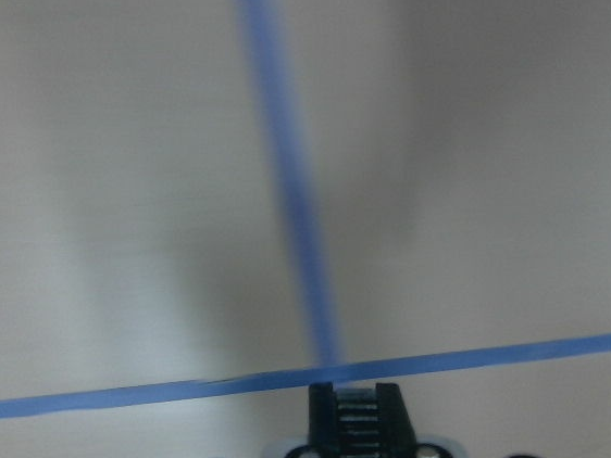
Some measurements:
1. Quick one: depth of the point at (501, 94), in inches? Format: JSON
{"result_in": 8.6}
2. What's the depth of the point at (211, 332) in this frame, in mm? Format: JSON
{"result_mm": 248}
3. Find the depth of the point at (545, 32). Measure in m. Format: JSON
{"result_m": 0.210}
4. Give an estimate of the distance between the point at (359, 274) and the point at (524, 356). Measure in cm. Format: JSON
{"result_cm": 9.7}
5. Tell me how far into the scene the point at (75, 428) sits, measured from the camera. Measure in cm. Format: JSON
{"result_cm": 26.3}
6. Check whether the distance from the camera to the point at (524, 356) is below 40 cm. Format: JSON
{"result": true}
